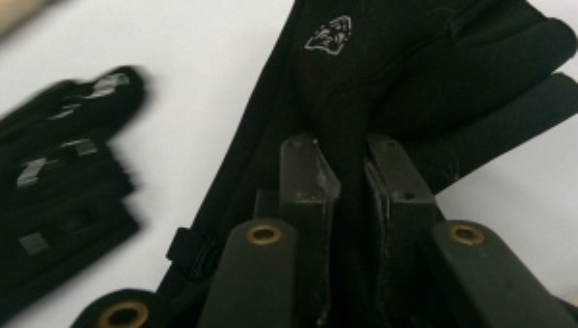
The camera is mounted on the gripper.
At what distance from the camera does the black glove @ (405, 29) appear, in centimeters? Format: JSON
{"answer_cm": 10.8}
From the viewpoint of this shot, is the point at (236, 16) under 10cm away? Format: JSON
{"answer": false}
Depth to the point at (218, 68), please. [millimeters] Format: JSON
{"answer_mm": 222}
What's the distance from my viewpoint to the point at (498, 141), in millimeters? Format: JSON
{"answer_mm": 129}
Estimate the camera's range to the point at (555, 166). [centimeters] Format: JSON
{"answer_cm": 18.1}
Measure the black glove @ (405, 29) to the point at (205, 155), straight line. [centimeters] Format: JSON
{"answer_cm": 11.8}
